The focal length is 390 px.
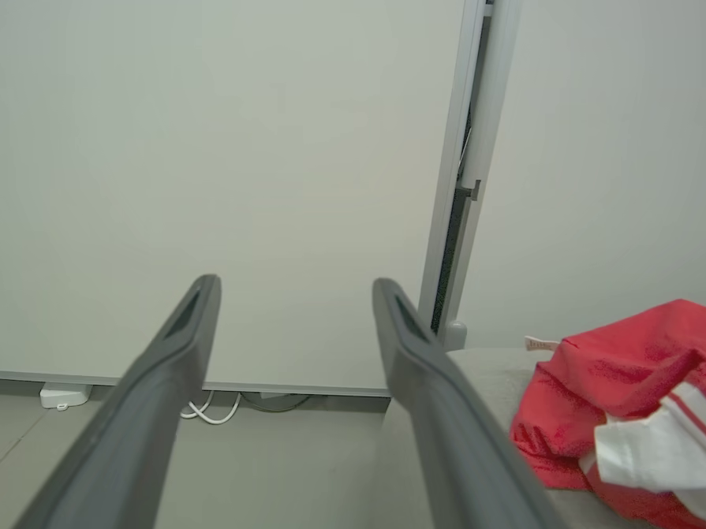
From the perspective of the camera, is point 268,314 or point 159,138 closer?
point 159,138

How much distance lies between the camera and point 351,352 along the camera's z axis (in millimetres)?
765

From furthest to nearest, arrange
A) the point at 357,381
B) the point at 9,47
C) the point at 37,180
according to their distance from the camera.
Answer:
the point at 357,381 > the point at 37,180 > the point at 9,47

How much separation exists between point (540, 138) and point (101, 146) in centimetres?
70.3

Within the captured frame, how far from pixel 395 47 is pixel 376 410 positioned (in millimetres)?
698

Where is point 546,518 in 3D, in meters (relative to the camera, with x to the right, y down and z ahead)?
(0.027, 0.035, 0.056)

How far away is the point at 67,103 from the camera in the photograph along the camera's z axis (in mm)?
549

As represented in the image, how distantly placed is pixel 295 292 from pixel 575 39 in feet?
1.912

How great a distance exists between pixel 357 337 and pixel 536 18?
581mm

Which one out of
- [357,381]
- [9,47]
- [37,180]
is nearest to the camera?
[9,47]

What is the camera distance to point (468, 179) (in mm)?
664

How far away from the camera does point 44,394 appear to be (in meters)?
0.733

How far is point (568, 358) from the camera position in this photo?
0.334 meters

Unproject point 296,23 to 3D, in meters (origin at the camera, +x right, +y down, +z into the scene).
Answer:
(-0.082, -0.349, 0.550)

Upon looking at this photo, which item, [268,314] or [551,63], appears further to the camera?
[268,314]

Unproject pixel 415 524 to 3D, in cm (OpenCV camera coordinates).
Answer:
(5.2, 21.9, 32.7)

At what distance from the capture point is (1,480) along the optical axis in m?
0.569

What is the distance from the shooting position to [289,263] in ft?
2.244

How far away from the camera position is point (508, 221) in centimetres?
69.4

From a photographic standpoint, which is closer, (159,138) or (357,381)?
(159,138)

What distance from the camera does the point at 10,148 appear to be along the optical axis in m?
0.560

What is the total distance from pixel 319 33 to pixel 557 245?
20.75 inches

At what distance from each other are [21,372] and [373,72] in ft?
2.946
